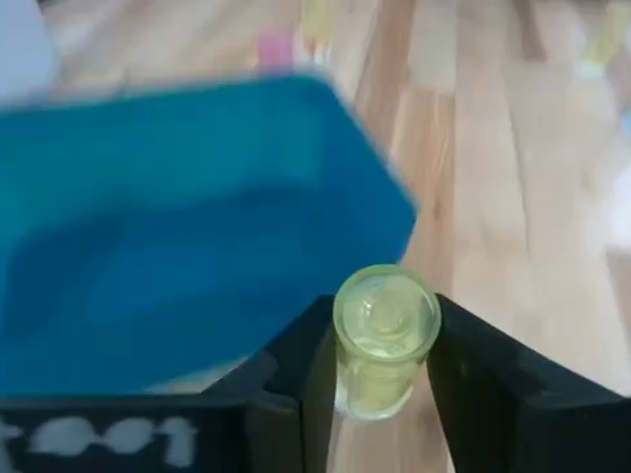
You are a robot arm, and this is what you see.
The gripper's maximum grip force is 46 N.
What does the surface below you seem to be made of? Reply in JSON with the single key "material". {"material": "wood"}
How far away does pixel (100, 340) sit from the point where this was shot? approx. 0.190 m
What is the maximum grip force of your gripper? My gripper's maximum grip force is 46 N.
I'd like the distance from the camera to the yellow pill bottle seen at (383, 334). approx. 0.087 m
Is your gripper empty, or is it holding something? My gripper is holding something between its jaws.
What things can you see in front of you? I can see a blue bin, a small yellow-green see-through container in my black gripper, a table surface, and some blurry pink, yellow and white things in the background.
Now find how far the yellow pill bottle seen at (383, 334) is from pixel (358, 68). approx. 0.321 m
